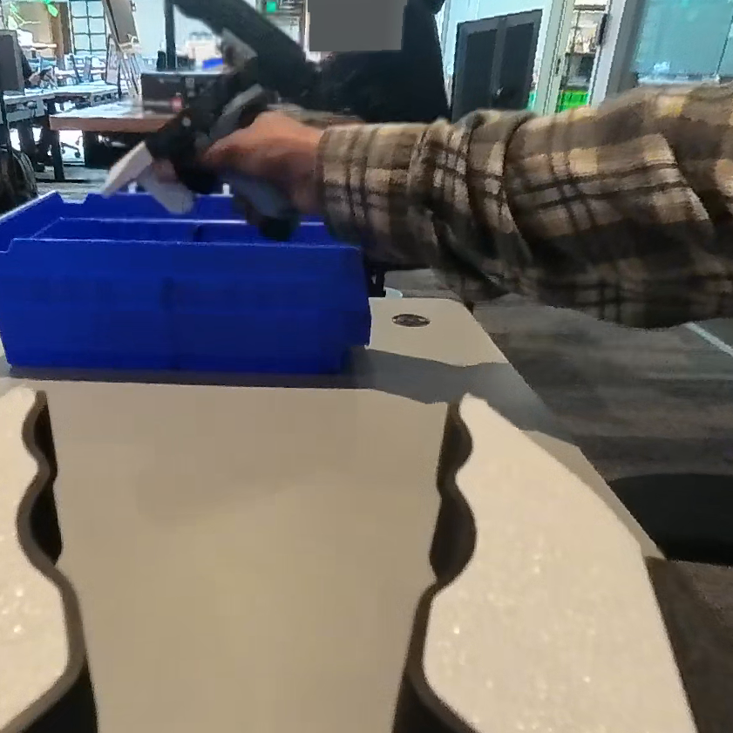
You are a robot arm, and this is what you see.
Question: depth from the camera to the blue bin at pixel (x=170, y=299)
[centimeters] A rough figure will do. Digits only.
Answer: 50

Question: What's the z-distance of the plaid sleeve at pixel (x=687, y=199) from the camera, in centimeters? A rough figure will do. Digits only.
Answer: 45

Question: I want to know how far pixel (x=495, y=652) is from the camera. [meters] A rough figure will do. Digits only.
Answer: 0.08

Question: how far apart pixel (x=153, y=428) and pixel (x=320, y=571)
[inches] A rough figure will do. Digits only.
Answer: 7

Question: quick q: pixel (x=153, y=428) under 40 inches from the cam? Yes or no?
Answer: yes

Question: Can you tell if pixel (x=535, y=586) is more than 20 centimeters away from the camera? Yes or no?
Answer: no

